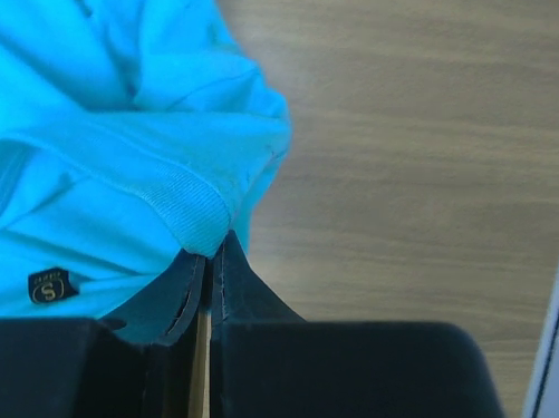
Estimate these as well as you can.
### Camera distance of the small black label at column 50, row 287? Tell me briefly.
It's 18.2 centimetres away.

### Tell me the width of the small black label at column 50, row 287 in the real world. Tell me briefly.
About 1.4 centimetres, judging by the image.

